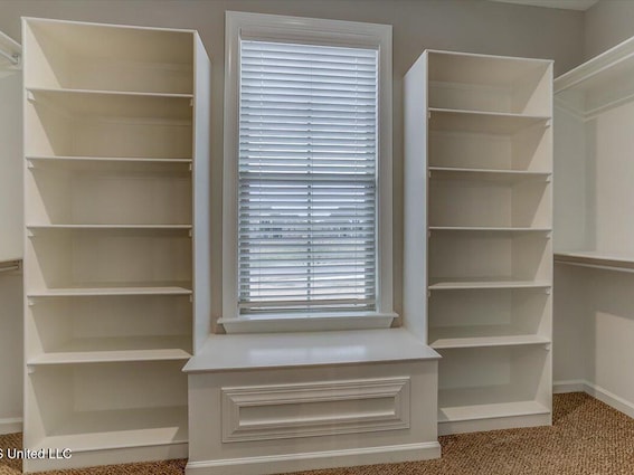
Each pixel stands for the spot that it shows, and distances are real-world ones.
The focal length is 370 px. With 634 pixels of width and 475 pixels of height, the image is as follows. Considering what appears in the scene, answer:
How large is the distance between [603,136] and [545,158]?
25.2 inches

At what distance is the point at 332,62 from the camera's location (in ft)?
7.40

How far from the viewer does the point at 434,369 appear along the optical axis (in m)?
1.82

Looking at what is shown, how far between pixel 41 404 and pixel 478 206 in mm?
2626

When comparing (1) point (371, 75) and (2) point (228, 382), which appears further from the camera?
(1) point (371, 75)

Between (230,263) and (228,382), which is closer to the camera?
(228,382)

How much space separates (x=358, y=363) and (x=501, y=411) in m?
0.98

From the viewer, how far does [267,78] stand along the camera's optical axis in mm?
2210

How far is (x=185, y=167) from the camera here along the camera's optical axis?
2.01 metres

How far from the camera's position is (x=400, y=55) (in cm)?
229

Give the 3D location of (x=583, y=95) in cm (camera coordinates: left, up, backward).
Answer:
(-181, 96, -243)

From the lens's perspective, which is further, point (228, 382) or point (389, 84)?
point (389, 84)

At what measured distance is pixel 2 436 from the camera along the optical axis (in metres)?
2.07

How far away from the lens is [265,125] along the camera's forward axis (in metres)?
2.22

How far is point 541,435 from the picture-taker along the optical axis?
196cm

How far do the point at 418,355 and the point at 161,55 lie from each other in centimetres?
209

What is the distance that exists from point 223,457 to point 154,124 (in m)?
1.78

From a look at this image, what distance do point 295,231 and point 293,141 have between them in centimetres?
55

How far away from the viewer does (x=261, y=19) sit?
217 centimetres

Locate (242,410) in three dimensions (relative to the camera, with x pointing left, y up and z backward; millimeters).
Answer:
(347, -810, -1735)

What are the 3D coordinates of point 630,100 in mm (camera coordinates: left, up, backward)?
(-1867, 819, -2122)
